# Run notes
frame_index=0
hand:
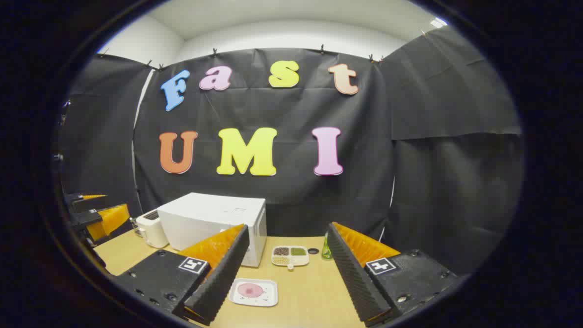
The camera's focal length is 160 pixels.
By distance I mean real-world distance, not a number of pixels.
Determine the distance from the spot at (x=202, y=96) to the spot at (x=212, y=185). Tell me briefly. 64.5 centimeters
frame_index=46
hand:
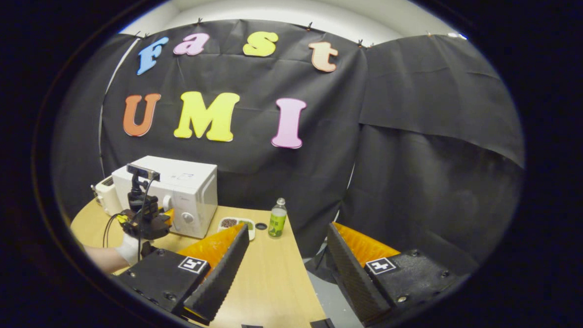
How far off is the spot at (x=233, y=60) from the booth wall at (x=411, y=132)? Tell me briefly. About 102.3 centimeters, straight-line.
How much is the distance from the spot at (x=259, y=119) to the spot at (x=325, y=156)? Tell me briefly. About 44.2 centimeters.
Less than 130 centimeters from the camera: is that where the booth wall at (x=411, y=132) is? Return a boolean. True
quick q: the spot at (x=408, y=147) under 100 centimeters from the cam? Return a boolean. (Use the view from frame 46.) True
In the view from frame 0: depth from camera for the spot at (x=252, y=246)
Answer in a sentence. Its depth is about 45.5 centimeters.
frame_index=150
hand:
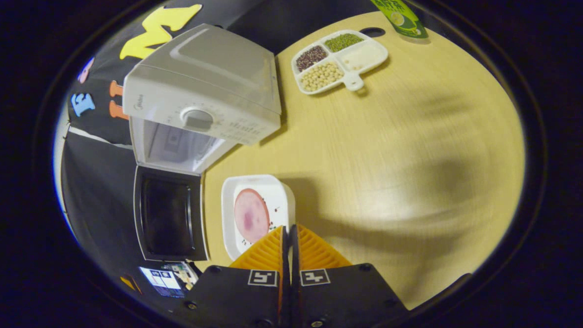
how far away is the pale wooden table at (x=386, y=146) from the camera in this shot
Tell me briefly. Somewhere near 14.1 centimeters.
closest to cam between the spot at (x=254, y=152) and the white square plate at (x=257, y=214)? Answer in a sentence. The white square plate at (x=257, y=214) is the nearer one.
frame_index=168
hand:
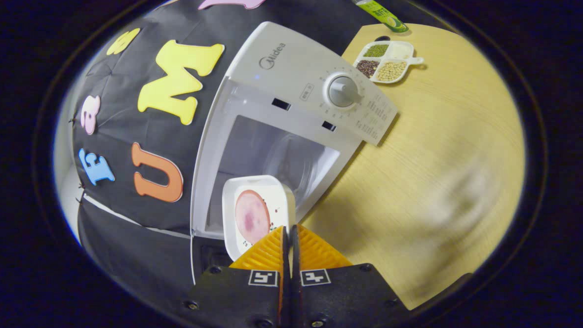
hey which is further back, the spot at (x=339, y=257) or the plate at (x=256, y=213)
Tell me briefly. The plate at (x=256, y=213).
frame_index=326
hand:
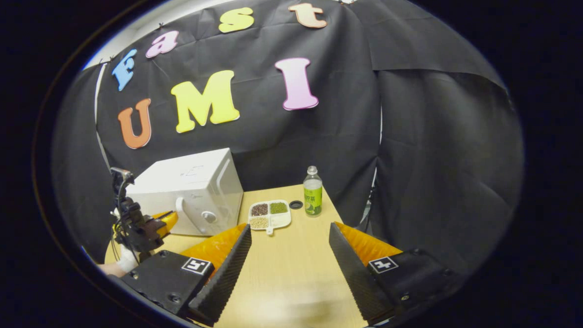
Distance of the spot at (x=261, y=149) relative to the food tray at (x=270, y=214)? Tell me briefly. Around 36.2 centimeters, point to point.
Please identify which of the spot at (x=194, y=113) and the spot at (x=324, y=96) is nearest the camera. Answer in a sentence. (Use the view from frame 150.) The spot at (x=194, y=113) is closest.
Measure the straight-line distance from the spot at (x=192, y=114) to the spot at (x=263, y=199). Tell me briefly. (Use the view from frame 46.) Straight line: 70.5 centimeters.
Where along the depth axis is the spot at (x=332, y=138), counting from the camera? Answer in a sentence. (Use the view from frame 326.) I'd say 77.8 centimeters.
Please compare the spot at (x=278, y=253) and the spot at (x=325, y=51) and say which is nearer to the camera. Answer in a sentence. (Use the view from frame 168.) The spot at (x=278, y=253) is closer.
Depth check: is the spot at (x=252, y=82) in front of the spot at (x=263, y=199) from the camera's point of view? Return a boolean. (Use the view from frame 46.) True
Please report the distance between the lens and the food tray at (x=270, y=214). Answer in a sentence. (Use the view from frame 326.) That's 56.0 centimeters.
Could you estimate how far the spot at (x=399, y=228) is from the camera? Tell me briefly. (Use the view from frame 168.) Roughly 17.0 centimeters.
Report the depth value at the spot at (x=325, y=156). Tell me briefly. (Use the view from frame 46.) Maybe 91.4 centimeters.
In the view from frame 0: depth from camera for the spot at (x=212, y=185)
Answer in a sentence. Its depth is about 83.1 centimeters.
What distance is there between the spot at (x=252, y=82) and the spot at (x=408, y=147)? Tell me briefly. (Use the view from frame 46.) 87.8 centimeters
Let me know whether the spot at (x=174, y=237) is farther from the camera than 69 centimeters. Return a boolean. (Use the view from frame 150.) False
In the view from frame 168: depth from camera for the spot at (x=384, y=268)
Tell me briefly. Estimated at 15.6 centimeters.
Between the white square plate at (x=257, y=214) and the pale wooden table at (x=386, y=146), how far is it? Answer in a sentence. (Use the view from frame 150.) The distance is about 17.7 centimeters.
